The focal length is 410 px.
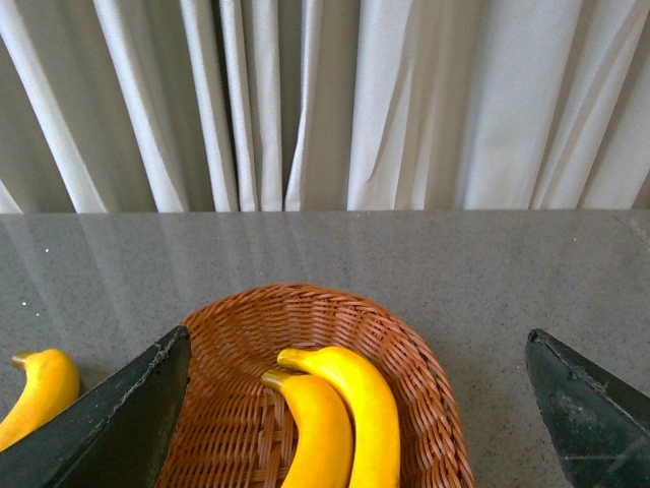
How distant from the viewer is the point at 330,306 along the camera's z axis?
370mm

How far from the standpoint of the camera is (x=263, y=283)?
49.5cm

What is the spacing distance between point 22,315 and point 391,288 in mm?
423

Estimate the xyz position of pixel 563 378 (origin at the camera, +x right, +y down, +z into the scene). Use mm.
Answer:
(50, 28, 85)

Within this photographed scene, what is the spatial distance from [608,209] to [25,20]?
2.817 feet

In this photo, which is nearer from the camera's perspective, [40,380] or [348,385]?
[348,385]

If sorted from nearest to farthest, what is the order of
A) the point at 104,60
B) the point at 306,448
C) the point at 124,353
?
the point at 306,448 → the point at 124,353 → the point at 104,60

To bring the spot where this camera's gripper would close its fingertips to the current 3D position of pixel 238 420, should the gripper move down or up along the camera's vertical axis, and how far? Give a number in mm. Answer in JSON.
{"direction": "down", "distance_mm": 116}

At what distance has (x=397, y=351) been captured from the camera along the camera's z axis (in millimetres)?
331

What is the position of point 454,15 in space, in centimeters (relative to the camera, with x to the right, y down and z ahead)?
(15.7, -28.2, 48.6)

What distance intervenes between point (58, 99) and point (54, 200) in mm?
199

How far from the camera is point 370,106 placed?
0.531m

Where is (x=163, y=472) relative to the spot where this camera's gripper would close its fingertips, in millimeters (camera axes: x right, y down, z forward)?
(-125, 140, 190)

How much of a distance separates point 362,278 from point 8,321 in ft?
1.320

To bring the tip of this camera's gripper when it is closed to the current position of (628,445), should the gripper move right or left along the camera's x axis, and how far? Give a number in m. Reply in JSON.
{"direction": "right", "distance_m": 0.045}

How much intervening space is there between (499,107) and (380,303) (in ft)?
1.031

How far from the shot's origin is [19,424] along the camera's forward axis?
29.8 cm

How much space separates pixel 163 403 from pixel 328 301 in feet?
0.949

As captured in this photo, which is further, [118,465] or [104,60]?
[104,60]

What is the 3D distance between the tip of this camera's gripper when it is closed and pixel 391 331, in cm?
24.8

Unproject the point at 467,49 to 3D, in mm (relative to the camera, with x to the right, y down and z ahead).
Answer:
(183, -256, 516)

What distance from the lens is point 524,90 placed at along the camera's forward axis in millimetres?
519

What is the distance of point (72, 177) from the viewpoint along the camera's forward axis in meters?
0.622

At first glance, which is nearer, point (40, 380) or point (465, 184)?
point (40, 380)

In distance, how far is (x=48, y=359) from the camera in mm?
355

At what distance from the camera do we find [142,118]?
56.2 centimetres

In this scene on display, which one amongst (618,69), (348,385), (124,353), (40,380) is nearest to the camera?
(348,385)
